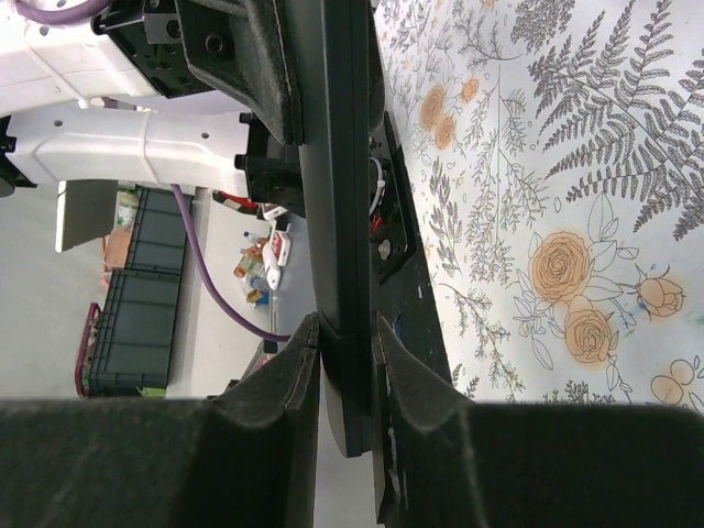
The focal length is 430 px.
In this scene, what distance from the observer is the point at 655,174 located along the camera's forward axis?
0.632ft

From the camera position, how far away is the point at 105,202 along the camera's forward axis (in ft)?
3.142

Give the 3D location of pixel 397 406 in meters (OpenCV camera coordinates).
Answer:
(0.008, 0.024, 0.074)

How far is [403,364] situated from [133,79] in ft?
0.875

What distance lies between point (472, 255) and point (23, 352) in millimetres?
2531

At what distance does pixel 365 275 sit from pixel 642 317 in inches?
5.92

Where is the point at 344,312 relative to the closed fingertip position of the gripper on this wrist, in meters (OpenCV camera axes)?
(-0.001, -0.008, -0.036)

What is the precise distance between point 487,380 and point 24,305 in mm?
2650

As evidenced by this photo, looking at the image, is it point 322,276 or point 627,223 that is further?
point 627,223

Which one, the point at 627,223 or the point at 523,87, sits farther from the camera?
the point at 523,87

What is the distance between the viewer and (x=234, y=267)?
2.589 m

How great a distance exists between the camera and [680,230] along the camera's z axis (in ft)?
0.590

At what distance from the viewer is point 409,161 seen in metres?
0.414

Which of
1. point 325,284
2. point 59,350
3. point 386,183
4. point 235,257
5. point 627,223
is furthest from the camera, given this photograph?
point 235,257

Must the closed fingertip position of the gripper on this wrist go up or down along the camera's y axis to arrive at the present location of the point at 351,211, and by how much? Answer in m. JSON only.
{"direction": "up", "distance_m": 0.032}

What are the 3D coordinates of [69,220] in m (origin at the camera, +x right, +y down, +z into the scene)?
(-0.569, -0.097, 0.862)

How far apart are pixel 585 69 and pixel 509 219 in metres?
0.092

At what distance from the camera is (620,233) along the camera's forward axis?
204 millimetres

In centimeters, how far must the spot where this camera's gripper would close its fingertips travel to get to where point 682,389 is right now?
13.8

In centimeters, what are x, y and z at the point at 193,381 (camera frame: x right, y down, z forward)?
(-80.8, 57.0, 218.3)

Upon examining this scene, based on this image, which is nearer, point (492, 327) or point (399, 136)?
point (492, 327)

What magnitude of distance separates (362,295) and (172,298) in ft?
7.796

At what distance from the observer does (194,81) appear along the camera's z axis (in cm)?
26.3

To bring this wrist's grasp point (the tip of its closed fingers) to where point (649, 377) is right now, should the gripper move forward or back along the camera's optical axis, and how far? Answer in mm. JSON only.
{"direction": "forward", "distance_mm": 34}

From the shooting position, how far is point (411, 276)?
39.0 centimetres

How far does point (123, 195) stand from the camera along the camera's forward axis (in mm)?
2489

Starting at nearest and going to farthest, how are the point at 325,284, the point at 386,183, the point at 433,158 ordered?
the point at 325,284 < the point at 433,158 < the point at 386,183
